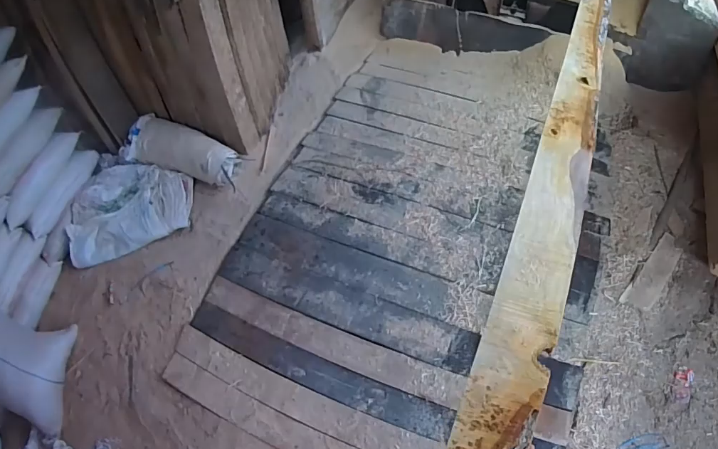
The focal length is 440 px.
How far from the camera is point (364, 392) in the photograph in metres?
1.428

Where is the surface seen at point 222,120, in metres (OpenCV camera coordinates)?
(-0.643, -0.464, 1.903)

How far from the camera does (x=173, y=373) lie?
1543 mm

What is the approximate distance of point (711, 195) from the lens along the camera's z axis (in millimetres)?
1394

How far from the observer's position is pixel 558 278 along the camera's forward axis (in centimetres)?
68.7

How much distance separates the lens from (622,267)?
153.7cm

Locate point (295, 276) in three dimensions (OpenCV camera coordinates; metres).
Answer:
(-0.255, 0.202, 1.726)

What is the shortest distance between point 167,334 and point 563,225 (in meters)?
1.559

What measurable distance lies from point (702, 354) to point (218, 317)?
1.901 metres

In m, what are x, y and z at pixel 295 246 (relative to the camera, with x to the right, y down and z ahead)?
(-0.262, 0.086, 1.785)

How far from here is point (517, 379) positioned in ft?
1.937

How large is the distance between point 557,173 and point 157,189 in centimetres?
176.4

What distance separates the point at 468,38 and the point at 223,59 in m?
1.401

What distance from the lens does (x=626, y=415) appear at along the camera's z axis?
4.004 feet

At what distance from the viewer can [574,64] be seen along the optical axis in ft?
3.460

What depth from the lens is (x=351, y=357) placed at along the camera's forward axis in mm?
1492

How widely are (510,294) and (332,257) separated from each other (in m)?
1.103
